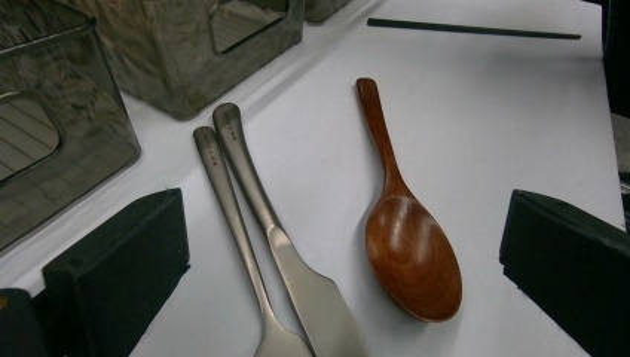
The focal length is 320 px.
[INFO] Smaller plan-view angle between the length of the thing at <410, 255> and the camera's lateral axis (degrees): 83
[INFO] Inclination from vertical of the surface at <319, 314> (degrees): 88
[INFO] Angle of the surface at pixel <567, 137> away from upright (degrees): 90
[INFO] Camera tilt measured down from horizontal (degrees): 49
